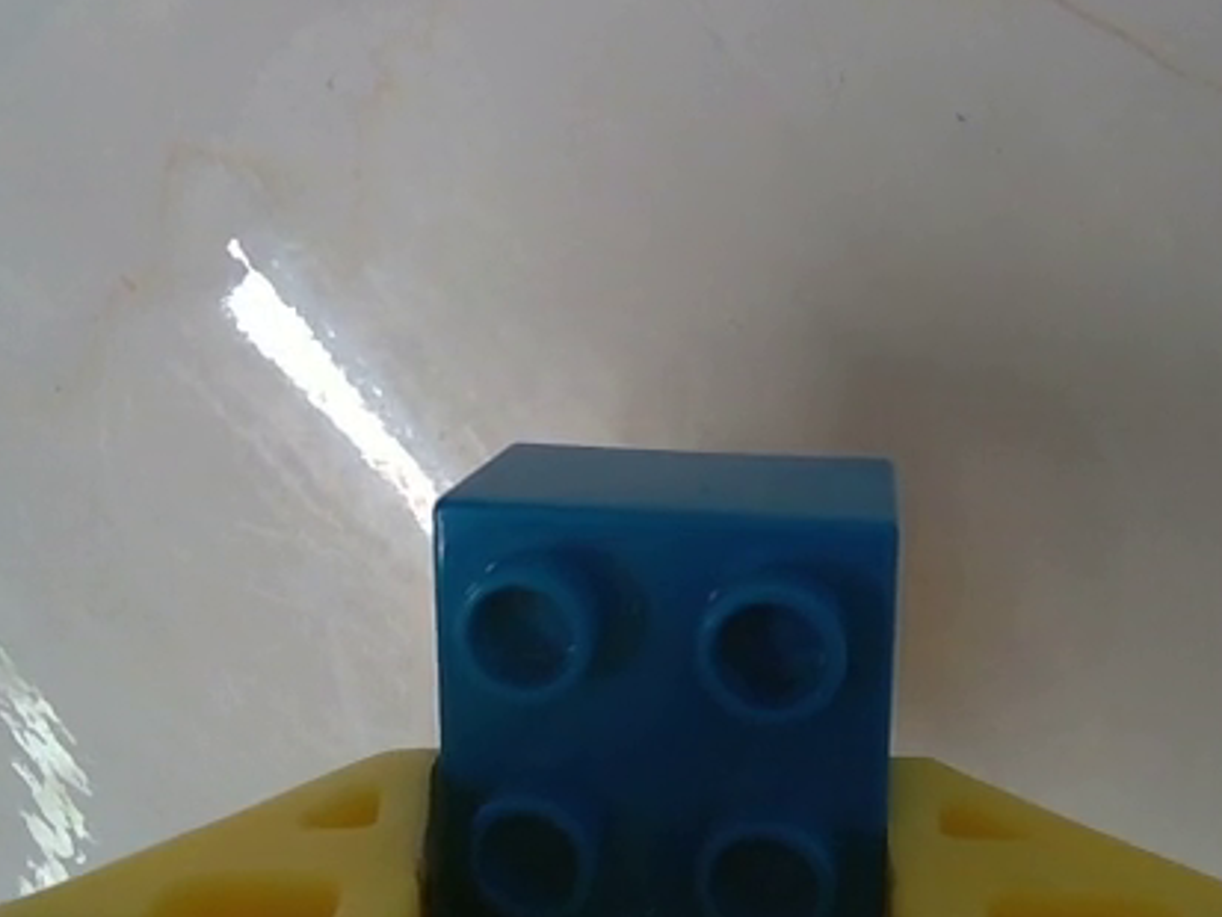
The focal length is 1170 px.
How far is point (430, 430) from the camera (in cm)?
14.0
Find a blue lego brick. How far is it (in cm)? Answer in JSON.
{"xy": [661, 809], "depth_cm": 7.7}
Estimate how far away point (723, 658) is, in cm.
7.5
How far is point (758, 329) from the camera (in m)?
0.130
